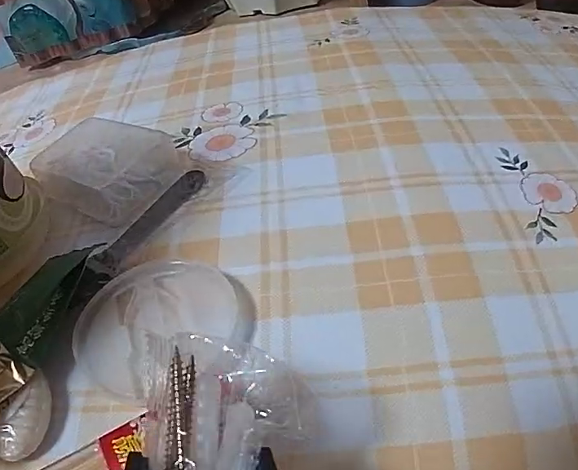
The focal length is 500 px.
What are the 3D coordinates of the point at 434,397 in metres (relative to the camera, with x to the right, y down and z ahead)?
(0.050, 0.051, 0.155)

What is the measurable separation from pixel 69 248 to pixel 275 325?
12.2cm

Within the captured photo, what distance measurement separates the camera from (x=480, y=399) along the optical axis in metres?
0.15

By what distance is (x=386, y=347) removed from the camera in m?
0.17

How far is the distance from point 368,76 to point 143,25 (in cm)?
33.8

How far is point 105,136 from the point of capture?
270 mm

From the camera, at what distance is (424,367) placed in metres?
0.16

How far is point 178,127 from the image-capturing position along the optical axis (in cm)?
31.0

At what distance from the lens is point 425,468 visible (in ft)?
0.45

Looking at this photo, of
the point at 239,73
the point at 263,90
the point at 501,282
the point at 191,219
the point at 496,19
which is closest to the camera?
the point at 501,282

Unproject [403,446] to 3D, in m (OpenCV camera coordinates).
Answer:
(0.038, 0.063, 0.144)

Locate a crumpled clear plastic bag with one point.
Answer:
[214,441]

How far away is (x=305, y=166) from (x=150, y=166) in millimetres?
79

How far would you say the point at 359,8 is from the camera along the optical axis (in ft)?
1.44

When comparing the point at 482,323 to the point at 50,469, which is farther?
the point at 482,323

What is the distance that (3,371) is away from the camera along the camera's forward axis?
0.16 meters

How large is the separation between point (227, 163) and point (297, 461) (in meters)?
0.17

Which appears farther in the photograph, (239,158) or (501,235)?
(239,158)
